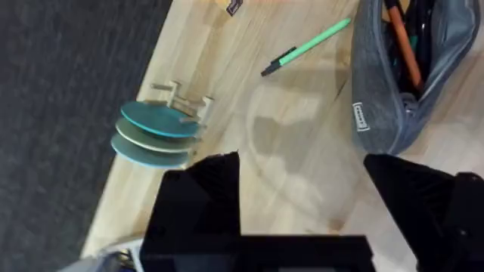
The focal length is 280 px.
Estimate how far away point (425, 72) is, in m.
0.337
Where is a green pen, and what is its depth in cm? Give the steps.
Location: (305, 47)
Edge pixels: (261, 73), (349, 18)
Span in pixels = √((349 − 261)² + (73 − 18)²) = 104 px
Physical span ≈ 14.5 cm
Distance = focal length × physical span / span in pixels = 280 × 14.5 / 104 = 39.0 cm
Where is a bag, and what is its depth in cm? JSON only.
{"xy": [376, 98], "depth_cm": 32.7}
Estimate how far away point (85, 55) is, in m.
1.606
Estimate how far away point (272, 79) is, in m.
0.430
